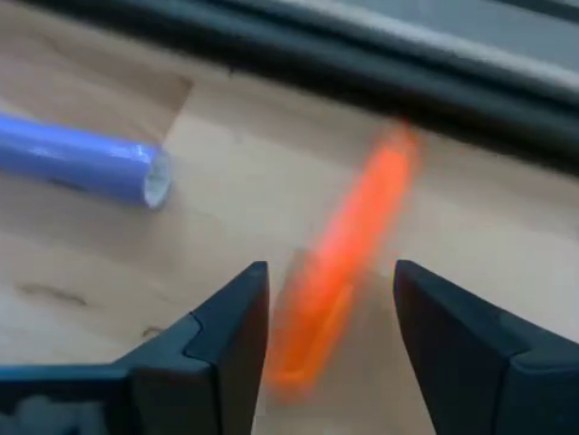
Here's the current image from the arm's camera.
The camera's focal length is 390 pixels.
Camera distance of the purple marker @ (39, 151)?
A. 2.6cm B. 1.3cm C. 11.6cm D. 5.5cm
C.
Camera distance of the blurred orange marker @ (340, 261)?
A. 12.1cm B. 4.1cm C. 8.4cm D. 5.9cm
A.
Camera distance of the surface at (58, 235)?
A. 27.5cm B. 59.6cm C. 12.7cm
C.
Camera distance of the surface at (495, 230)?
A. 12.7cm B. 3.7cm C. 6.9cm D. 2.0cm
A.
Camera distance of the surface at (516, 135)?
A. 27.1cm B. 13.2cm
B.
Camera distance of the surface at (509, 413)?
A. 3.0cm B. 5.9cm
B.
